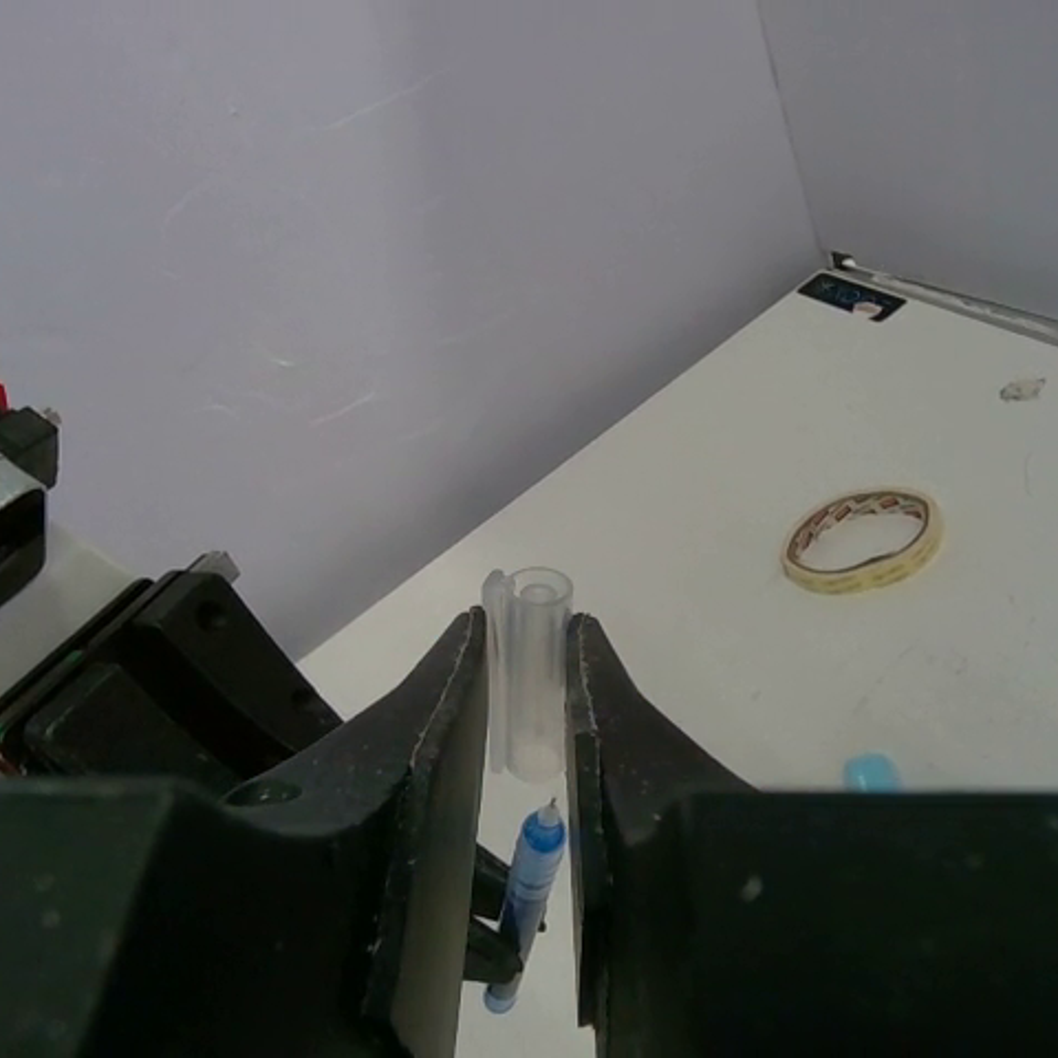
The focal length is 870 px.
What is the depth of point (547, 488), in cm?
77.5
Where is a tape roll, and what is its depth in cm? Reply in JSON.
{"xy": [882, 571], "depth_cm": 55.5}
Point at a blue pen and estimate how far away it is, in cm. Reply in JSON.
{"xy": [545, 832], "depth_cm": 16.9}
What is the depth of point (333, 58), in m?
0.594
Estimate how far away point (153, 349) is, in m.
0.627
